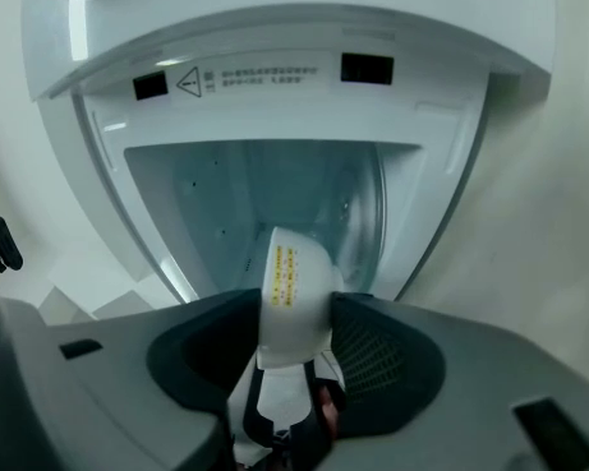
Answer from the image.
<question>What's the camera depth reading for the spot at (392, 231)? I need it in cm. Tell me briefly.</question>
<answer>Depth: 12.7 centimetres.</answer>
<question>What's the camera depth reading for the spot at (192, 275)? I need it in cm. Tell me briefly.</question>
<answer>Depth: 18.7 centimetres.</answer>
<question>What's the camera depth reading for the spot at (468, 143)? I need it in cm. Tell me briefly.</question>
<answer>Depth: 7.0 centimetres.</answer>
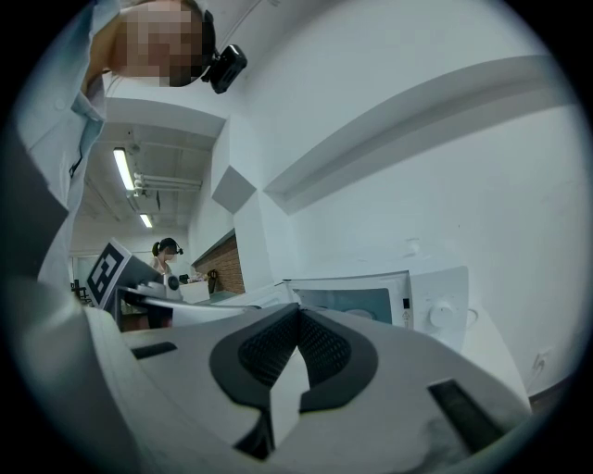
<question>What's the camera depth reading for the spot at (400, 171)? I need it in cm. Tell me briefly.</question>
<answer>Depth: 41.4 centimetres.</answer>
<question>What's the camera depth reading for the spot at (199, 204)? I need it in cm. Tell me briefly.</question>
<answer>Depth: 237.0 centimetres.</answer>
<question>What's the camera depth reading for the spot at (350, 137)? I need it in cm. Tell me briefly.</question>
<answer>Depth: 45.8 centimetres.</answer>
